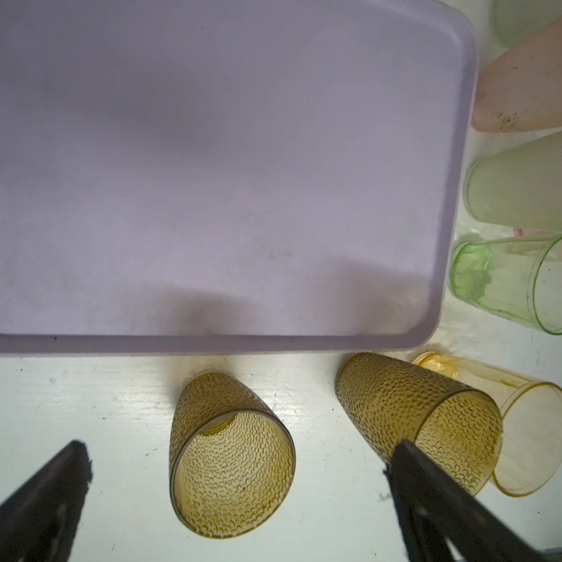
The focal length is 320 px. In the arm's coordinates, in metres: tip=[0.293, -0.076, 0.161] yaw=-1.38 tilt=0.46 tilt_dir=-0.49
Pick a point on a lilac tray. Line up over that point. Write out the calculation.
Lilac tray: at (197, 165)
Spot straight below the gripper: (174, 326)
Offset right in the picture ~ 0.018 m
Offset up in the picture ~ 0.108 m
Picture right, in the arm's axes = (cos(yaw), sin(yaw)) = (cos(-1.38), sin(-1.38)) = (0.190, -0.982)
Picture up, in the arm's axes = (-sin(yaw), cos(yaw)) = (0.982, 0.190)
Move = offset right * picture right + offset up * picture up = 0.018 * (0.190, -0.982) + 0.108 * (0.982, 0.190) = (0.109, 0.003) m
Target = tip + move = (0.293, -0.076) + (0.109, 0.003) = (0.402, -0.073) m
Length of the move = sqrt(0.109**2 + 0.003**2) = 0.109 m
Lined up to begin with (within 0.02 m)? 0.109 >= 0.02, so no
